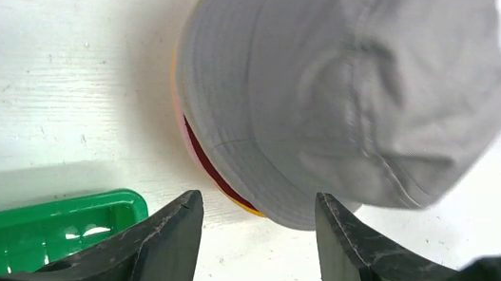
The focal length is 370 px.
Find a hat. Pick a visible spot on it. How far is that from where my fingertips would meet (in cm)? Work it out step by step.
Where the fingertips would meet: at (257, 201), depth ≈ 14.9 cm
Hat: at (342, 72), depth ≈ 19.1 cm
Ahead = object depth - fingertip depth = 19.1 - 14.9 = 4.2 cm
Right of the fingertips ≈ 4.2 cm
Down from the fingertips ≈ -6.1 cm
Straight-line distance = √(ahead² + right² + down²) = √(4.2² + 4.2² + (-6.1)²) = 8.5 cm
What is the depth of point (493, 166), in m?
0.731
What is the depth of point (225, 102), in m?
0.260
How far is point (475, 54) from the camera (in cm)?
20.6
